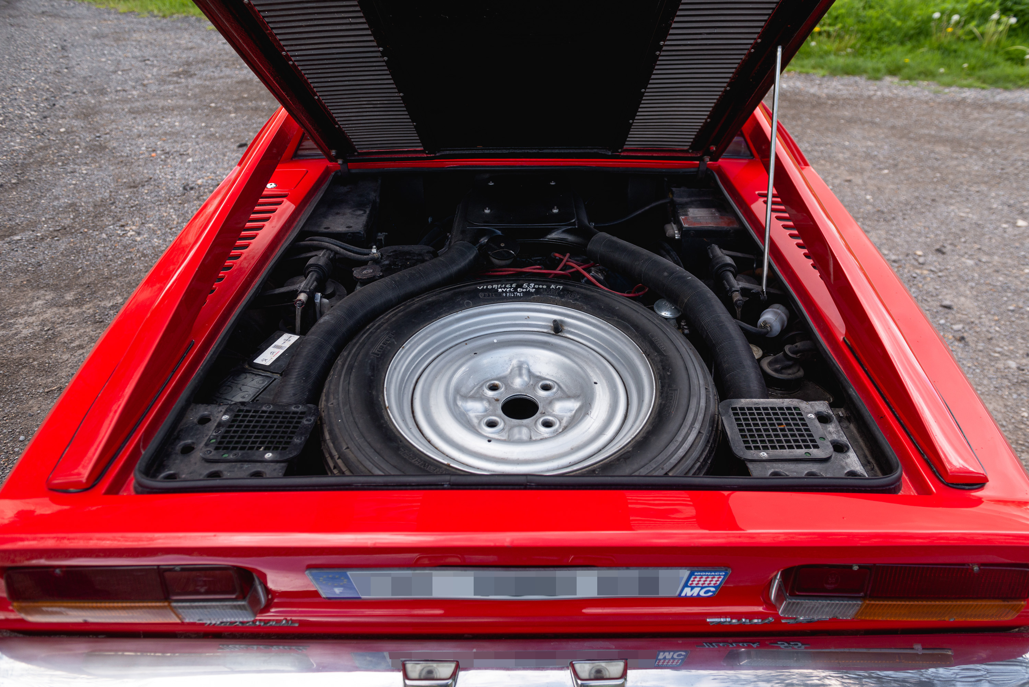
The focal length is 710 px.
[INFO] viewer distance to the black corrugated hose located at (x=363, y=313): 131.7 centimeters
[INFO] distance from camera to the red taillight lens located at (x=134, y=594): 86.4 centimeters
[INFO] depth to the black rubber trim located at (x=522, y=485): 91.0 centimeters
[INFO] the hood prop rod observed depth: 126.4 centimeters
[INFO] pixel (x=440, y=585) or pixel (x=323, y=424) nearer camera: Pixel (x=440, y=585)
